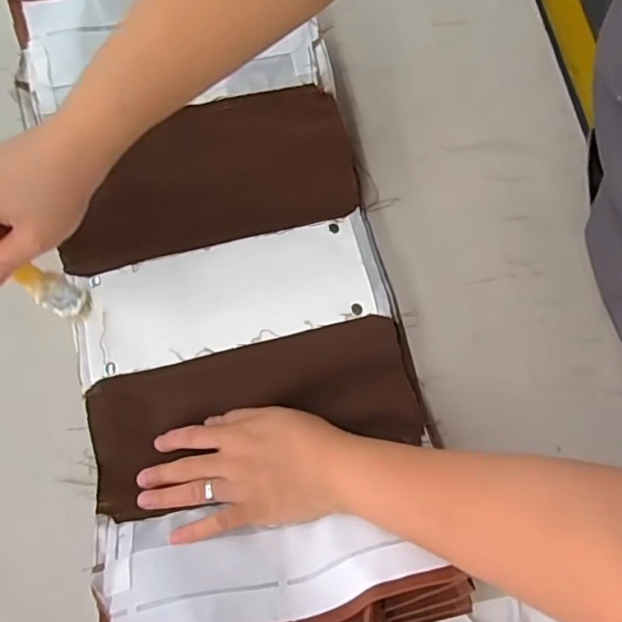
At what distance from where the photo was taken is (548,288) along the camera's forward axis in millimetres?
478

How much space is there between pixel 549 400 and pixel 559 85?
0.280 meters

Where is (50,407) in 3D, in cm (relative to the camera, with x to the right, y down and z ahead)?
(-21.3, 7.9, 44.8)

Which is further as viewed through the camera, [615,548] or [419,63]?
[419,63]

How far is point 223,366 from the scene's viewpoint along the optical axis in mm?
429

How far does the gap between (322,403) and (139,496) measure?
0.149 metres

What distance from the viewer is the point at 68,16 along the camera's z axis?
0.426 metres

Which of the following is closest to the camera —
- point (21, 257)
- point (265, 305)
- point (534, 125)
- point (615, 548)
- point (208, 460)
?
point (615, 548)

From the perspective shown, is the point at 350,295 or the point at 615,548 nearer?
the point at 615,548

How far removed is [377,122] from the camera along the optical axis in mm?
518

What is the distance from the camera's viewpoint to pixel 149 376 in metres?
0.429

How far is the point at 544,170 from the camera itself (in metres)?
0.495

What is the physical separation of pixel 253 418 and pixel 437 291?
7.50 inches

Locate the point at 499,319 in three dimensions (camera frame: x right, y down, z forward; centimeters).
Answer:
(15.7, 0.8, 47.3)

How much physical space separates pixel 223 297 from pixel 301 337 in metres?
0.070

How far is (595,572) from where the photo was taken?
0.778ft

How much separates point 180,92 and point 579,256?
13.78 inches

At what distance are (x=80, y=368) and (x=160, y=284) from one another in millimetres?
92

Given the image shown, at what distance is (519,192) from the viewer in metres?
0.493

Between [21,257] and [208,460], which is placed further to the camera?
[208,460]

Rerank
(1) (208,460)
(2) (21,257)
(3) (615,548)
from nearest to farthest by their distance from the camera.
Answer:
(3) (615,548)
(2) (21,257)
(1) (208,460)

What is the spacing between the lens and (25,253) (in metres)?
0.332

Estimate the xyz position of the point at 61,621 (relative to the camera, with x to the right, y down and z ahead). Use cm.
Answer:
(-18.4, 22.9, 39.9)
